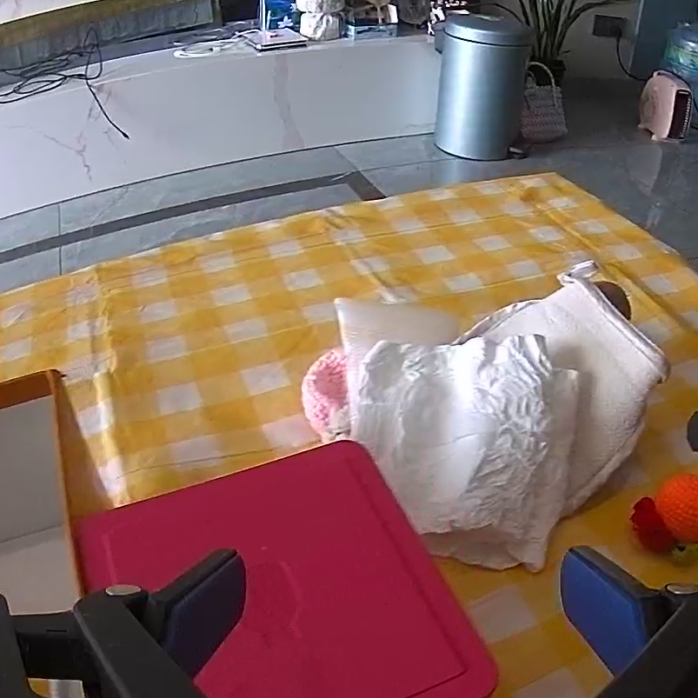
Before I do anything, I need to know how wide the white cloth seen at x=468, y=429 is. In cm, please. About 12.1 cm across.
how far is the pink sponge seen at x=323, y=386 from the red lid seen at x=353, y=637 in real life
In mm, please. My estimate is 225 mm.
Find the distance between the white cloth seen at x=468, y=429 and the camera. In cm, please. The white cloth seen at x=468, y=429 sits about 34.3 cm away.
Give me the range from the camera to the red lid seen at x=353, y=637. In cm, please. Estimated at 19.4 cm.
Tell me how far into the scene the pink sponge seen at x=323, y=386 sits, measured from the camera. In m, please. About 0.401 m.
